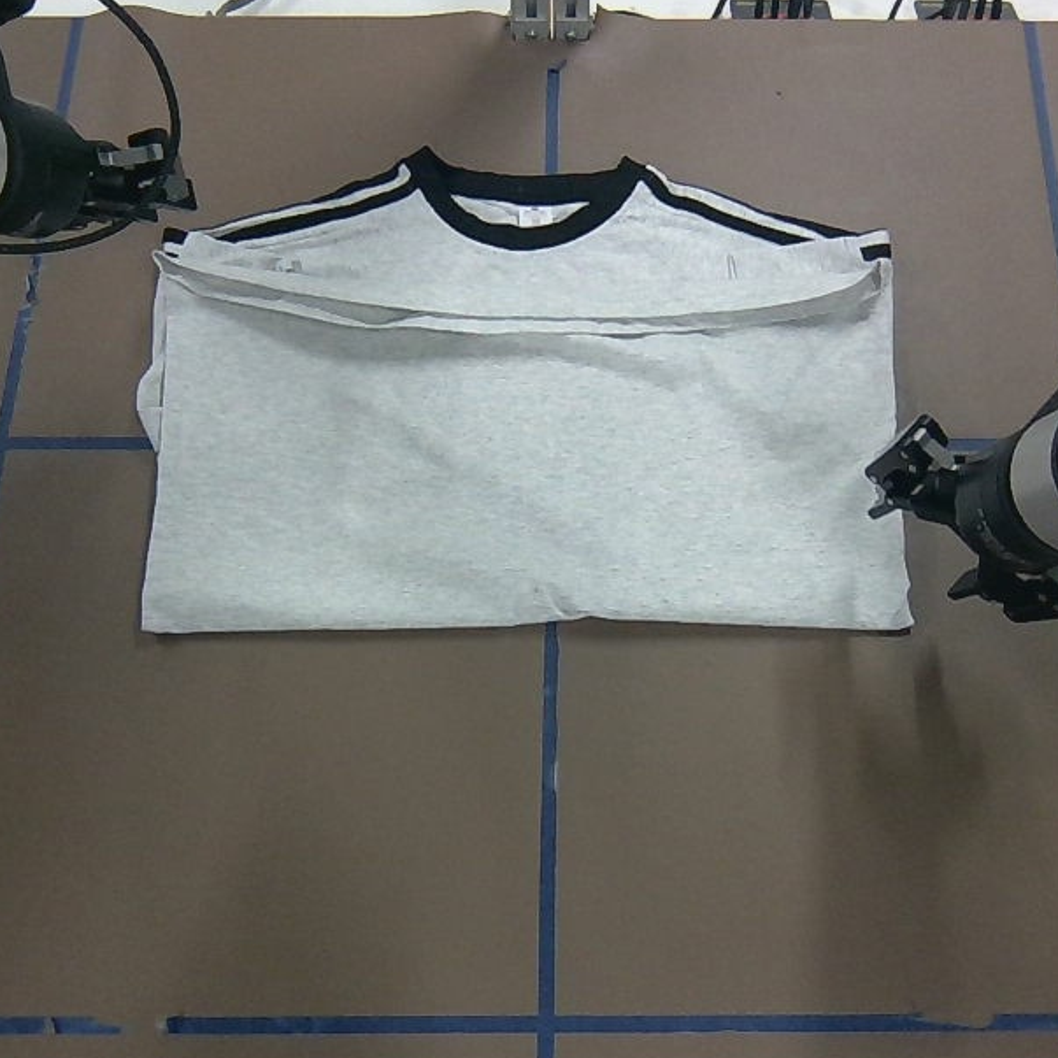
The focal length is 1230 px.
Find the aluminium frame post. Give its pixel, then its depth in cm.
(551, 0), 99.1 cm
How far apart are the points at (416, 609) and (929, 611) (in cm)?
35.5
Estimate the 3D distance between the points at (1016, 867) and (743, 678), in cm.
21.3
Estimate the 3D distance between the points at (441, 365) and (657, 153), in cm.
25.9
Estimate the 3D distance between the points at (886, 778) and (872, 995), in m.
0.140
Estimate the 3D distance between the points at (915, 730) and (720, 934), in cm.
19.0
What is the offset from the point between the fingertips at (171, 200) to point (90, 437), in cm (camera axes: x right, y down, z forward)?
-8.4, 14.8, 7.7
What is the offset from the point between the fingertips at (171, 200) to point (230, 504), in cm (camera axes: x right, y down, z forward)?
2.6, 19.9, 4.7
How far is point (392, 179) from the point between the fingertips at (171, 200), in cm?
21.1
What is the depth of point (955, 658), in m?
0.848
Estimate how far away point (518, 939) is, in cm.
77.6
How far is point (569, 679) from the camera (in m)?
0.833
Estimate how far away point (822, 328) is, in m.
0.928
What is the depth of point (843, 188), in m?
0.984
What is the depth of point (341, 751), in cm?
81.7
